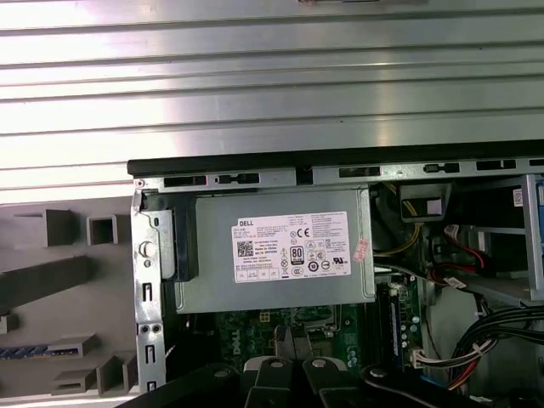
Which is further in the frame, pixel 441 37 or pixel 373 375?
pixel 441 37

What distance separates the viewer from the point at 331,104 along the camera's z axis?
0.391m

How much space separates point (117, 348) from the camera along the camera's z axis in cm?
36.9

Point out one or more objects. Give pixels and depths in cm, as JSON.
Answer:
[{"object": "fixture", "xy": [68, 306], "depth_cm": 36.9}, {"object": "counter", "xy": [273, 76], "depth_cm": 39.1}]

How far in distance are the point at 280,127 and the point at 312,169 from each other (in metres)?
0.186

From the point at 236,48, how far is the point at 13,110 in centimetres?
26.7

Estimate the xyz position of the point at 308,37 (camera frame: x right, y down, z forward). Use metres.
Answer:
(0.042, -0.201, 0.393)

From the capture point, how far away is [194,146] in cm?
38.5

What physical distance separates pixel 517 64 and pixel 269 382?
475 mm

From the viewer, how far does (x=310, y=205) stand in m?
0.225

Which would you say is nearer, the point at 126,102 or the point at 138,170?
the point at 138,170

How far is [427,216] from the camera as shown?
23.3cm

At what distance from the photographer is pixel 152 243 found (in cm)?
21.0

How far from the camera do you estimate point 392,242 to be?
1.240ft

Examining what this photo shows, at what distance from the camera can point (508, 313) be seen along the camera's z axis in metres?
0.300

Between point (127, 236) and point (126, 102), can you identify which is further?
point (126, 102)

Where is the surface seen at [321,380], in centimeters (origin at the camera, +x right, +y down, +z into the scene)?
(1.5, 5.2, 10.0)

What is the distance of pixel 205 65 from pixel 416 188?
0.283 meters
